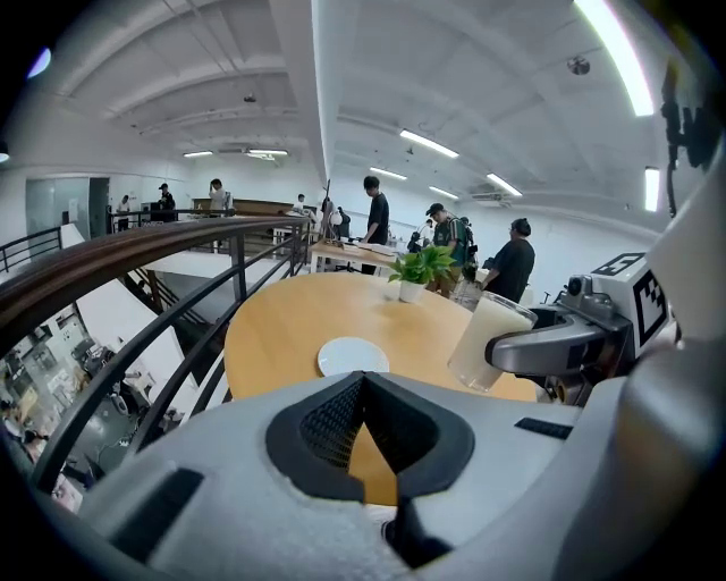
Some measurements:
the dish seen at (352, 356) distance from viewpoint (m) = 0.362
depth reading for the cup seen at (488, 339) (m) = 0.113
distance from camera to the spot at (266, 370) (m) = 0.286
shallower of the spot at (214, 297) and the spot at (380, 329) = spot at (380, 329)
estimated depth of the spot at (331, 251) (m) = 1.522
